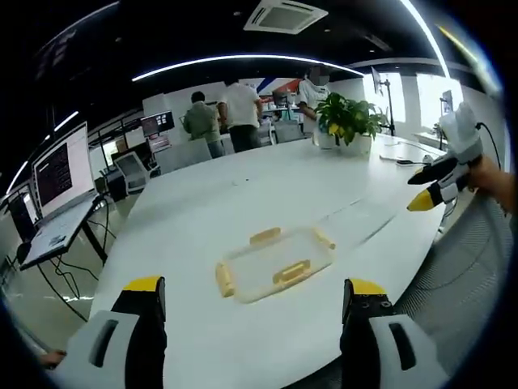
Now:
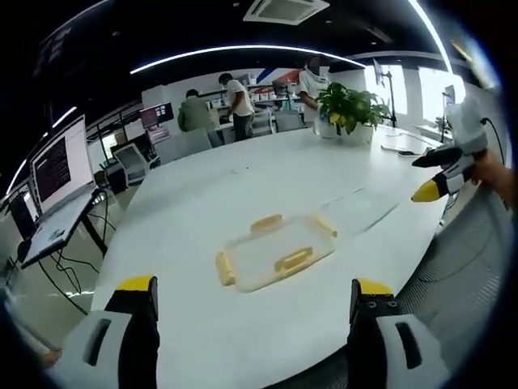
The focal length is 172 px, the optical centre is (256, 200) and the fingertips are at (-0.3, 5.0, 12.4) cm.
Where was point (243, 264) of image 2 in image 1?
[242, 276]
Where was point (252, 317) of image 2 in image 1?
[250, 327]
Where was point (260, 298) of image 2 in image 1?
[258, 309]
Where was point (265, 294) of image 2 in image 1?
[263, 305]
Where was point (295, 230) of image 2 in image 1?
[294, 243]
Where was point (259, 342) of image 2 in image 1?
[257, 351]
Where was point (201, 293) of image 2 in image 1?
[201, 304]
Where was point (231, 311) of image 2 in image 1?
[230, 321]
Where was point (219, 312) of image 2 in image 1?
[219, 322]
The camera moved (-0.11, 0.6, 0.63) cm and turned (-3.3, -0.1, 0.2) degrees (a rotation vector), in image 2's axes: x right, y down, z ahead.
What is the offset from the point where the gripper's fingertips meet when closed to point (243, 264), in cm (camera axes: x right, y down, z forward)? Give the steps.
Same point in image 1: (242, 276)
Lens distortion: small
Corrected for the turn = (242, 276) rotated by (3.3, 0.1, -0.2) degrees = (243, 264)
Disparity in x = 243 − 243 = 0 px, too small to triangulate
Depth by eye ≈ 26.0 cm
Right of the camera ≈ -2.1 cm
Down from the camera ≈ 10.2 cm
From the fingertips = (right, down, depth) − fingertips = (-2.1, 10.2, 26.0) − (-0.3, 5.0, 12.4) = (-1.8, 5.2, 13.6) cm
Is that point where the fingertips would close? no
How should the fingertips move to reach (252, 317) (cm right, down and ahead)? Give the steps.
Same point in image 1: (250, 327)
Lens distortion: too large to triangulate
Depth by eye ≈ 18.0 cm
Right of the camera ≈ -0.6 cm
Down from the camera ≈ 14.6 cm
From the fingertips = (right, down, depth) − fingertips = (-0.6, 14.6, 18.0) − (-0.3, 5.0, 12.4) = (-0.3, 9.6, 5.6) cm
Is that point where the fingertips would close? no
